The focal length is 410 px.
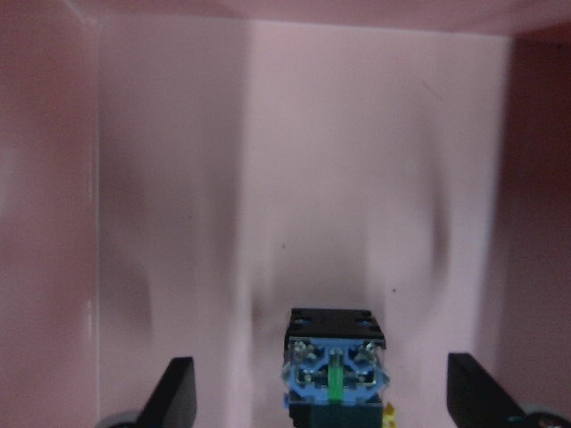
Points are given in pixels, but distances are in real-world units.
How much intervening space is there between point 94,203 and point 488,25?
16.1cm

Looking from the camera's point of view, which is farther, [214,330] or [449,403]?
[214,330]

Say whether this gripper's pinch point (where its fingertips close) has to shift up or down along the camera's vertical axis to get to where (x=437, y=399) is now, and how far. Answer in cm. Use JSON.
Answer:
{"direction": "down", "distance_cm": 1.9}

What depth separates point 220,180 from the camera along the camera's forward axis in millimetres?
162

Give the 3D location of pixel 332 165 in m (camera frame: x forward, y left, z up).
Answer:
(0.161, -0.018, 0.019)

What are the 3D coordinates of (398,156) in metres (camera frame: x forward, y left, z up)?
(0.160, -0.043, 0.023)

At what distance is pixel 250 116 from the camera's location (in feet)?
0.522

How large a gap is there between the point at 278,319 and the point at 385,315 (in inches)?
1.70

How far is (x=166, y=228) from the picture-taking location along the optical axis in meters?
0.165

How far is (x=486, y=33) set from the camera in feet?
0.499

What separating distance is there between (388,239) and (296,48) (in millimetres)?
81

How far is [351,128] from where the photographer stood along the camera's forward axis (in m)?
0.159

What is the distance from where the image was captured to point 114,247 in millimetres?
166

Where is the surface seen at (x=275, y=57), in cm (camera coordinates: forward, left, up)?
(15.6, 0.4, 6.0)

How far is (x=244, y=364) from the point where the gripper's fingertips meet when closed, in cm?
3.2

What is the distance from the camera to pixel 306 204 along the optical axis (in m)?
0.163

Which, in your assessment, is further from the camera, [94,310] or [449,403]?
[94,310]

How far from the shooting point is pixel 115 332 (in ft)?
0.559

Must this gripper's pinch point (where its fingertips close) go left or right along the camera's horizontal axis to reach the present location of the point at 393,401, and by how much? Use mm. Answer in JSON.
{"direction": "right", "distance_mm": 32}

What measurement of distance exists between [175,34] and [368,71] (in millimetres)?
74

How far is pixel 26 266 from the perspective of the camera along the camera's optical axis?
129mm

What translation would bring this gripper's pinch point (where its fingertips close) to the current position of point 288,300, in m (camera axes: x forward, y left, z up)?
(0.007, 0.011, 0.023)

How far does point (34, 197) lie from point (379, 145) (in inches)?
4.75
